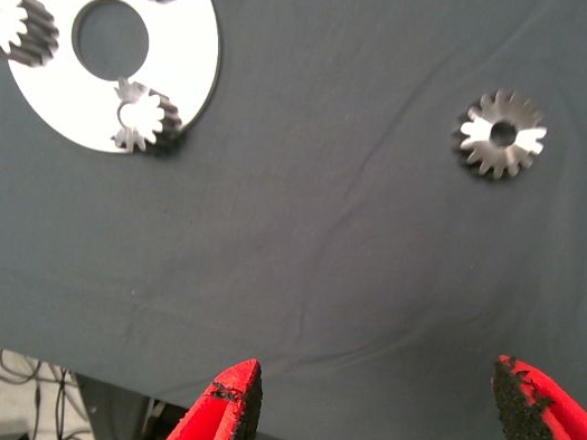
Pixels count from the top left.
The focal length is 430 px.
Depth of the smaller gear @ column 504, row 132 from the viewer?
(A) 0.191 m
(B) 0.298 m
B
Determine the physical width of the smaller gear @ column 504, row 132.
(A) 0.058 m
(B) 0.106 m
A
